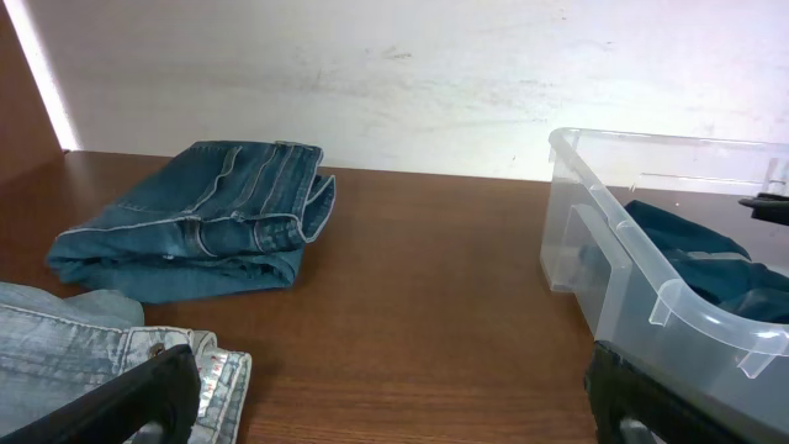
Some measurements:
What's the fingertip-to-target distance if the target is the blue garment at (204, 234)? In millimetres, please.
302mm
How far are the gripper fingertips from the container at (721, 350)? In millimetres, please.
164mm
Give me the fingertip distance to the dark garment at (735, 283). In millimetres, please.
338mm
